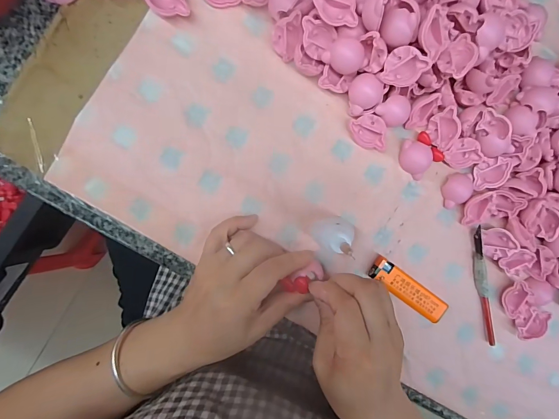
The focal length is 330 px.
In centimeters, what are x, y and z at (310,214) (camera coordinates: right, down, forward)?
(2.9, 0.5, 29.6)

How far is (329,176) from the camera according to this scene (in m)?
0.293

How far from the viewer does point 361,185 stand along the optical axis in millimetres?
293

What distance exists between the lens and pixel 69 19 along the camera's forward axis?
0.919 ft

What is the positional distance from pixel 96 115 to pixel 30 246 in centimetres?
28.1

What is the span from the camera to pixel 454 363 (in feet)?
0.999

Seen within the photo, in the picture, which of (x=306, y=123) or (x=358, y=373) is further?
(x=306, y=123)

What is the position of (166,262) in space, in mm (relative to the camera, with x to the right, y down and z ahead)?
(-98, 46, 300)

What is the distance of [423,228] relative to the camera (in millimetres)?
295

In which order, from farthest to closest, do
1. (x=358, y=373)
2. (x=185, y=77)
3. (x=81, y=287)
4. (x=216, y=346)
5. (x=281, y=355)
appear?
1. (x=81, y=287)
2. (x=281, y=355)
3. (x=185, y=77)
4. (x=216, y=346)
5. (x=358, y=373)

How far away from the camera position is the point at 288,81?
0.932ft

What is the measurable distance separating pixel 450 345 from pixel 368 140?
0.701ft

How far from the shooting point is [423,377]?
0.304 metres

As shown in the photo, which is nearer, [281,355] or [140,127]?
[140,127]

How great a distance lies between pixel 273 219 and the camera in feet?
0.967

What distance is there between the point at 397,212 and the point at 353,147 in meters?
0.074

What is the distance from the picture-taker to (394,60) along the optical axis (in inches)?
9.68

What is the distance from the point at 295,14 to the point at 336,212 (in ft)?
0.549

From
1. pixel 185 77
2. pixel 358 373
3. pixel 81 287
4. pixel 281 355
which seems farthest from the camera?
pixel 81 287

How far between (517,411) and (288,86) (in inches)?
15.36

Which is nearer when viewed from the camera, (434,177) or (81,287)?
(434,177)

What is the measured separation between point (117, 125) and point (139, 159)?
3.2 cm

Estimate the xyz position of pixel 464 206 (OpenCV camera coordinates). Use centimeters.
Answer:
(17.3, -0.3, 28.8)
